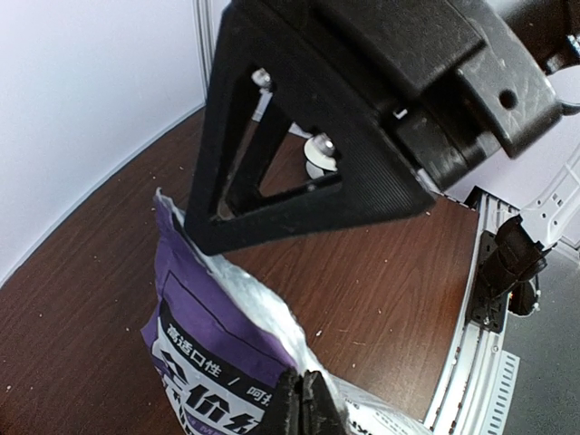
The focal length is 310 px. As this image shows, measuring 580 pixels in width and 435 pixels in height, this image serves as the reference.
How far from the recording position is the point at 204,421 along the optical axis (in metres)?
0.142

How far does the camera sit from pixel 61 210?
49.6 centimetres

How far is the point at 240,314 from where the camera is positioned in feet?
0.367

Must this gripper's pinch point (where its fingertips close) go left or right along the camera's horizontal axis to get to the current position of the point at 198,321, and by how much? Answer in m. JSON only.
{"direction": "left", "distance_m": 0.045}

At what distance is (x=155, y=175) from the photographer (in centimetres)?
56.5

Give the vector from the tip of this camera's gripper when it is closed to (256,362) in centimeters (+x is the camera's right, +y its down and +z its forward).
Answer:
(-1.8, 0.2, 2.2)

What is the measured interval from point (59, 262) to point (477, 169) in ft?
2.731

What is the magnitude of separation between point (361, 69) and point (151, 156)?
652 mm

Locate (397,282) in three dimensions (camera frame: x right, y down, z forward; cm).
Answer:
(15.3, 8.6, 44.8)

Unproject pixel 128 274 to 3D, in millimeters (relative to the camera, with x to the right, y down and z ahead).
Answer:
(-269, 75, 429)

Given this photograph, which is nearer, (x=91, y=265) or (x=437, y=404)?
(x=437, y=404)

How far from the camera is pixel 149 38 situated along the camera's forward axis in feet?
1.684

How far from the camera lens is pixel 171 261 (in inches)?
5.14

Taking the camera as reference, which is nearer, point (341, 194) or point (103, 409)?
point (341, 194)

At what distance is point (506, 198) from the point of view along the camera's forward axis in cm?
56.1

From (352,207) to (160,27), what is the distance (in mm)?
698

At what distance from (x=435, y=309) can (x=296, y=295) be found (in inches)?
8.34

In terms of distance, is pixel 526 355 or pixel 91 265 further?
pixel 91 265

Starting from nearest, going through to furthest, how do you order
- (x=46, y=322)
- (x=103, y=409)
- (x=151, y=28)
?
(x=103, y=409)
(x=46, y=322)
(x=151, y=28)

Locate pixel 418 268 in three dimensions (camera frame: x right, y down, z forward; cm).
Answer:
(19.4, 6.8, 46.3)

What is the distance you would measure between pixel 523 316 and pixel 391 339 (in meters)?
0.253

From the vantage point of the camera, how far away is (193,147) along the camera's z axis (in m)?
0.624

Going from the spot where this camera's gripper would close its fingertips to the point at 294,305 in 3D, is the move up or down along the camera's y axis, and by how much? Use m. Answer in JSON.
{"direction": "down", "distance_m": 0.058}

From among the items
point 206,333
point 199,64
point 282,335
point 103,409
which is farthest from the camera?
point 199,64

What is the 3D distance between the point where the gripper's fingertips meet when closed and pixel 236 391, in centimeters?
5.0

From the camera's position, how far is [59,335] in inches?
13.84

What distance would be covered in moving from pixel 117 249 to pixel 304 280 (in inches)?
12.55
